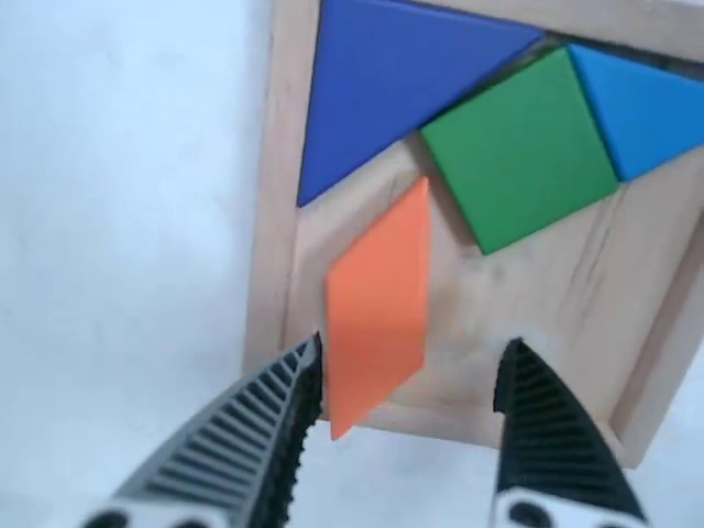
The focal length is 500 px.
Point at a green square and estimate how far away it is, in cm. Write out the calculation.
Location: (517, 149)
Edge pixels: (491, 87), (560, 218)
Size in the image = √((560 − 491)² + (218 − 87)²) = 148 px
Real size ≈ 3.5 cm
Depth = focal length × real size ÷ size in the image = 500 × 3.5 ÷ 148 = 11.8 cm
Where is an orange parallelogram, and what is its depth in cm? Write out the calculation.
Location: (381, 303)
Edge pixels: (326, 306), (426, 309)
Size in the image = √((426 − 326)² + (309 − 306)²) = 100 px
Real size ≈ 2.6 cm
Depth = focal length × real size ÷ size in the image = 500 × 2.6 ÷ 100 = 13.0 cm
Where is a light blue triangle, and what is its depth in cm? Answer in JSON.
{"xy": [638, 103], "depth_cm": 10.6}
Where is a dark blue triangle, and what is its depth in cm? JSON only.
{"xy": [385, 77], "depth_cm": 10.8}
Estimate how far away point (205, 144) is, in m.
0.12
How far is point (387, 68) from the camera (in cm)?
10.7
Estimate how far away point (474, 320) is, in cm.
13.9
